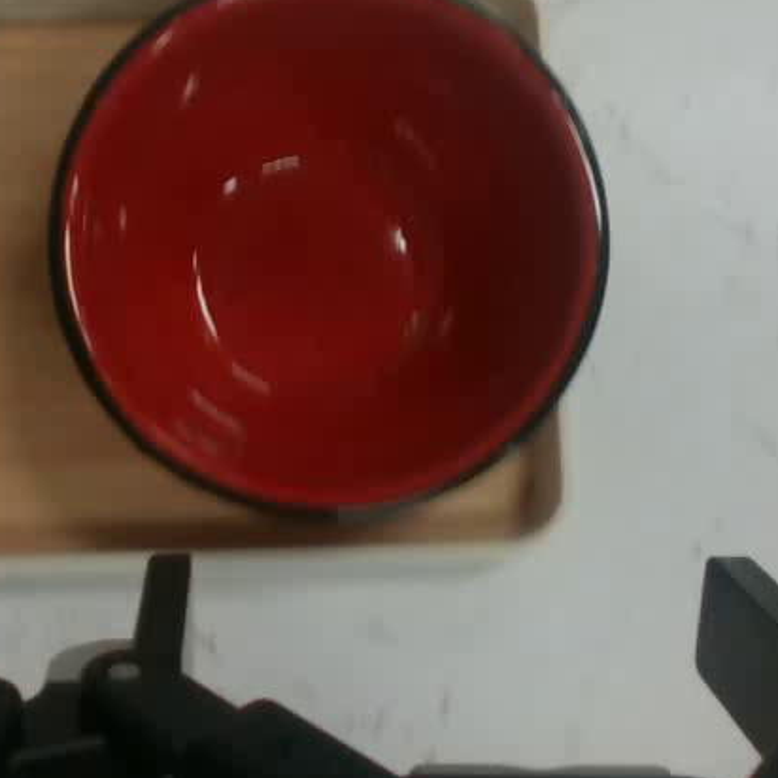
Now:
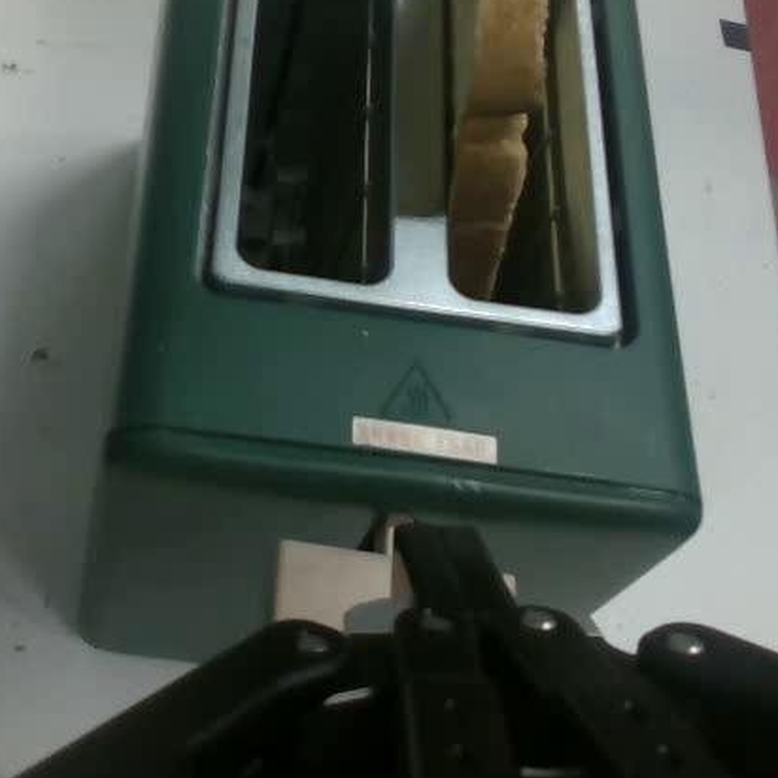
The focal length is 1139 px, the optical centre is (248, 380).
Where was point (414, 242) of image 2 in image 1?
out of view
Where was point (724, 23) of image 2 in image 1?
out of view
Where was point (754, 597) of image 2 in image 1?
out of view
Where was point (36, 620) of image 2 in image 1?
out of view
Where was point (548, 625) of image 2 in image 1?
on the gripper
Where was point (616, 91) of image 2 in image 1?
out of view
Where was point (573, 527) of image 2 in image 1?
out of view
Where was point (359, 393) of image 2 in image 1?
out of view
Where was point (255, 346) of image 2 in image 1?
out of view
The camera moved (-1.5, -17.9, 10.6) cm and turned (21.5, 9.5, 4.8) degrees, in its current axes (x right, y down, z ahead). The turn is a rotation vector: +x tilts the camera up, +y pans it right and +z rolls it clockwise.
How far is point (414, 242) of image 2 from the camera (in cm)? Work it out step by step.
Same point in image 1: out of view, so can't triangulate
Estimated depth: about 26.7 cm
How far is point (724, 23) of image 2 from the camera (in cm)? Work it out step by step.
Same point in image 1: out of view, so can't triangulate
Estimated depth: about 55.2 cm
